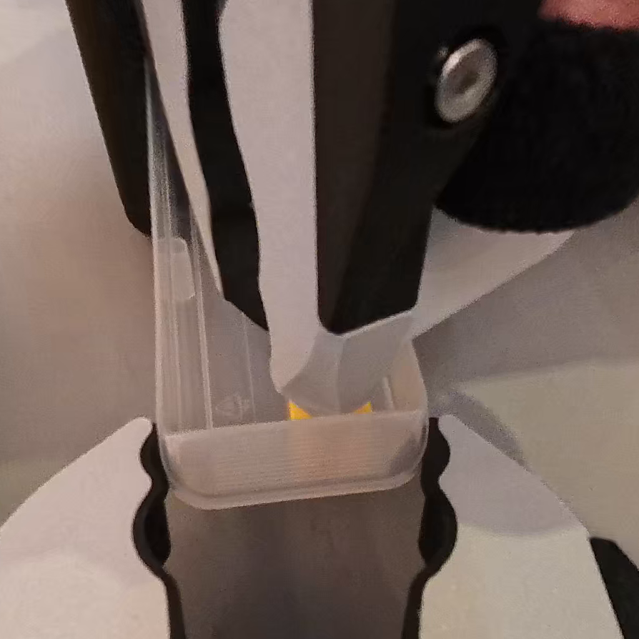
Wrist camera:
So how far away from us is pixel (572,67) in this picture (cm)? It's roughly 6.5 centimetres from the lens.
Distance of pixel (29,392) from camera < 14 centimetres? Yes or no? no
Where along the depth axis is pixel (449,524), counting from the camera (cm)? That's 8.9 centimetres.
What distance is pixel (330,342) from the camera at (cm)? It's roughly 8.7 centimetres from the lens.
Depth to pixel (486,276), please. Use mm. Roughly 104 millimetres.
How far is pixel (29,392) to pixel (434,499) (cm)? Looks like 14.2 centimetres.
